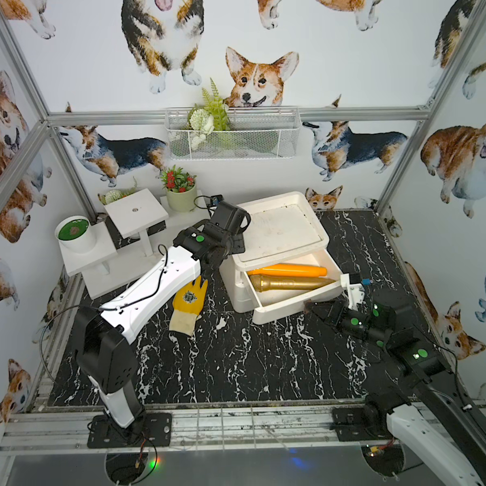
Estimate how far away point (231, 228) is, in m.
0.62
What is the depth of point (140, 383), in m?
0.83
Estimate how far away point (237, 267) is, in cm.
78.0
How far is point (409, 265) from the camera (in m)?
1.11
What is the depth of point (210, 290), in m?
1.01
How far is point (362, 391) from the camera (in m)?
0.81
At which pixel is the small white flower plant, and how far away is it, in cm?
(111, 195), 106.9 cm
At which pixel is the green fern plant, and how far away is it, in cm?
(213, 114), 82.5 cm
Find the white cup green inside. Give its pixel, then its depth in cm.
(76, 233), 86.9 cm
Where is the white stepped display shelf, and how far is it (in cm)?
(99, 267), 100.5 cm
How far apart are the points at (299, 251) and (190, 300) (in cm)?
38.5
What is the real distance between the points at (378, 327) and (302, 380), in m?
0.33
